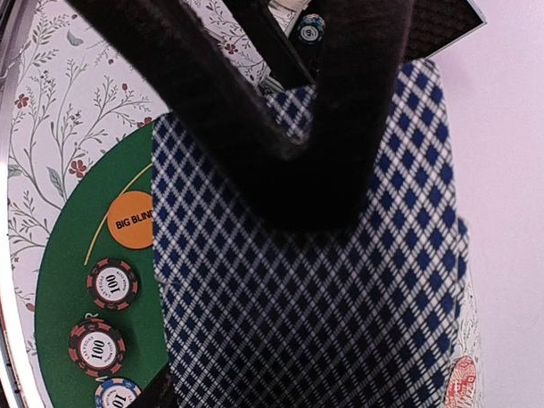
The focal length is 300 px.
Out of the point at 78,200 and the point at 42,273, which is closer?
the point at 42,273

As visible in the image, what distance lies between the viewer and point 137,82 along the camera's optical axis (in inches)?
10.63

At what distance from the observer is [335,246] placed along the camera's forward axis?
50 mm

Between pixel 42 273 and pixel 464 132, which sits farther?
pixel 464 132

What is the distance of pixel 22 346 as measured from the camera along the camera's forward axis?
0.518 ft

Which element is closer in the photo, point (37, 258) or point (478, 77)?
point (37, 258)

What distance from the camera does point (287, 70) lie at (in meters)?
0.10

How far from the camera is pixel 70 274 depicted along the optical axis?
19.4 cm

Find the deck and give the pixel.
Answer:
[338,313]

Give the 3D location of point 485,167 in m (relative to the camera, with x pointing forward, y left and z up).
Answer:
(0.496, -0.422, 0.071)

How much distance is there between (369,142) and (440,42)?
0.49m

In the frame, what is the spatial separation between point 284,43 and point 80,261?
212 millimetres

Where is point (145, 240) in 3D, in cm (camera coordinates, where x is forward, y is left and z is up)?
(23.3, 10.3, -3.0)

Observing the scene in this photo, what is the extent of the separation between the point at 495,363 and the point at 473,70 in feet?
2.03

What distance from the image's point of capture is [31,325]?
0.17m

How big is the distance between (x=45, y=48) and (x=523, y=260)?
79.3cm

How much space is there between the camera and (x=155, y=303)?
22.5cm

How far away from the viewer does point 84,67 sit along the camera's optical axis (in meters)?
0.24
